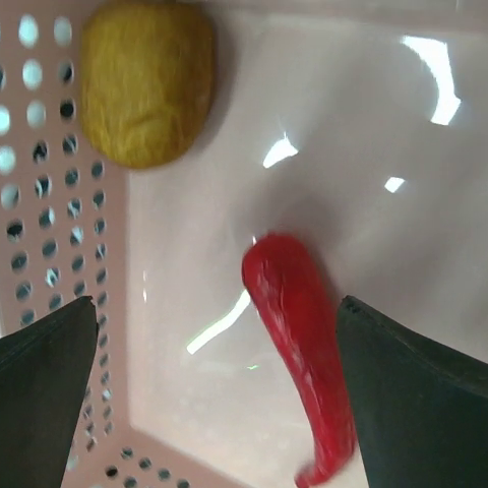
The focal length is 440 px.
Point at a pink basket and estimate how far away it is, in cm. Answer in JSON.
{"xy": [425, 137], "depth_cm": 15.5}
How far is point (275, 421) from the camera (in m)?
0.244
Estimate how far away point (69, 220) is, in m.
0.201
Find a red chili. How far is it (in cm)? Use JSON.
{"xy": [282, 277], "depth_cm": 17.4}
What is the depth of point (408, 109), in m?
0.154
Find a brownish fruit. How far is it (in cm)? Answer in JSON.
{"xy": [146, 41], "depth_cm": 15.0}
